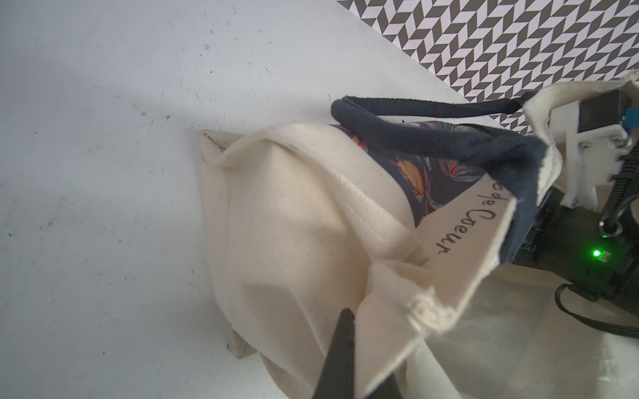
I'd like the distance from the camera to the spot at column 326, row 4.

42 centimeters

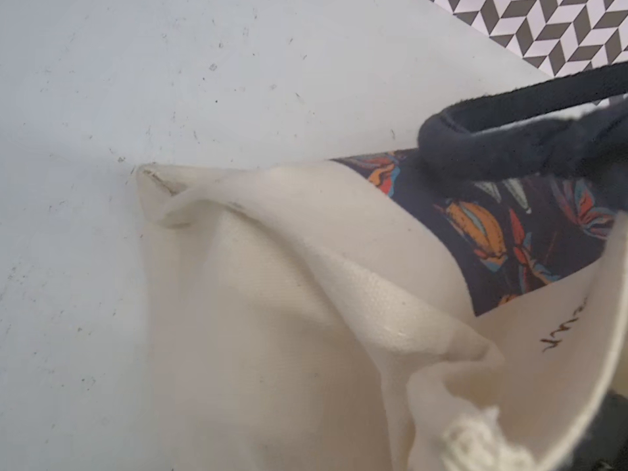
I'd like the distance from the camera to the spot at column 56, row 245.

25 centimeters

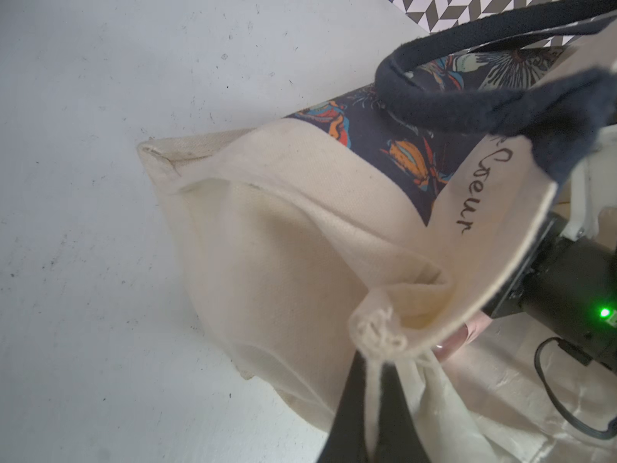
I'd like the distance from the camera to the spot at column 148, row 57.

24 centimeters

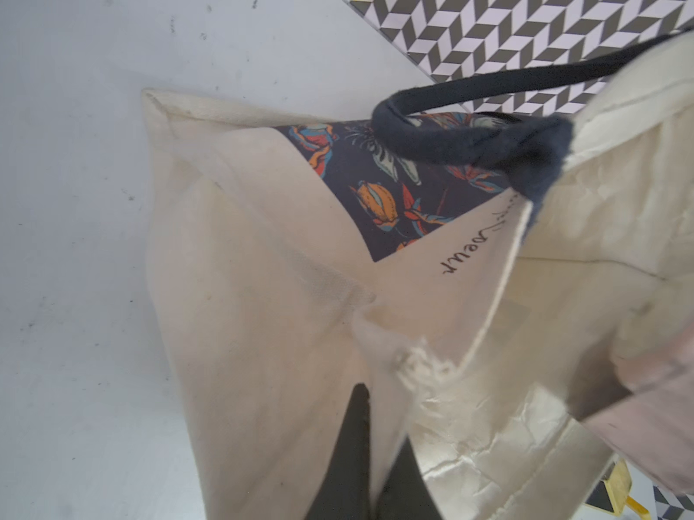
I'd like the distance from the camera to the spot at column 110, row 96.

23 centimeters

